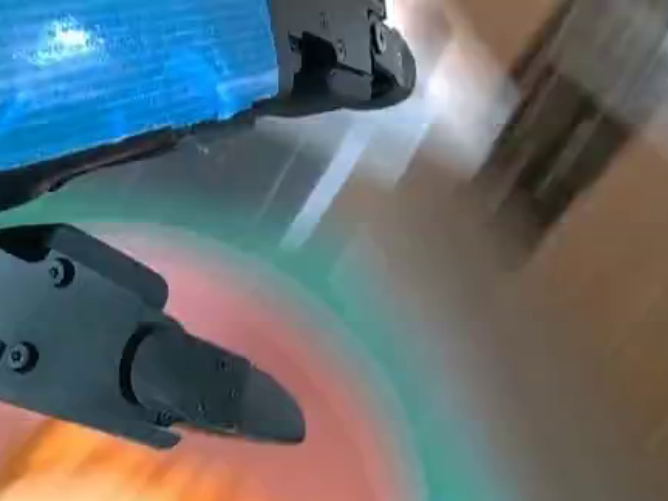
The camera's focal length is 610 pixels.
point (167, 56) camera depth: 6.7 centimetres
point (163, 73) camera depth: 6.7 centimetres
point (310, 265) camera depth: 54.0 centimetres
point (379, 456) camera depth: 26.6 centimetres
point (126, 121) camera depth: 6.4 centimetres
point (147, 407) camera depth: 9.2 centimetres
